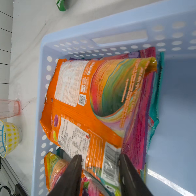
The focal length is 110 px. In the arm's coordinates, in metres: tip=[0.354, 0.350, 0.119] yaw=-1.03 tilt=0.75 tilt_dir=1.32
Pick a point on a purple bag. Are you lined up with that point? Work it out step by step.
Purple bag: pixel (139, 118)
Spot straight below the gripper: (105, 157)
Gap right in the image: about 0.024 m
Gap up in the image: about 0.031 m
Image right, in the arm's axes = (cos(yaw), sin(yaw)) = (cos(-1.03), sin(-1.03)) = (0.515, -0.857)
Image up, in the arm's axes = (-sin(yaw), cos(yaw)) = (0.857, 0.515)
Move = gap right * image right + gap up * image up = 0.024 * (0.515, -0.857) + 0.031 * (0.857, 0.515) = (0.039, -0.005) m
Target = tip + move = (0.354, 0.350) + (0.039, -0.005) = (0.393, 0.345) m
Length of the move = sqrt(0.039^2 + (-0.005)^2) = 0.039 m
Lined up (within 0.02 m)? 0.039 >= 0.02, so no
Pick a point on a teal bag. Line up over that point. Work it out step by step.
Teal bag: pixel (153, 109)
Spot straight below the gripper: (105, 157)
Gap right in the image: about 0.033 m
Gap up in the image: about 0.040 m
Image right, in the arm's axes = (cos(yaw), sin(yaw)) = (cos(-1.03), sin(-1.03)) = (0.515, -0.857)
Image up, in the arm's axes = (-sin(yaw), cos(yaw)) = (0.857, 0.515)
Move = gap right * image right + gap up * image up = 0.033 * (0.515, -0.857) + 0.040 * (0.857, 0.515) = (0.051, -0.008) m
Target = tip + move = (0.354, 0.350) + (0.051, -0.008) = (0.405, 0.342) m
Length of the move = sqrt(0.051^2 + (-0.008)^2) = 0.052 m
Already lined up (within 0.02 m)? 0.052 >= 0.02, so no
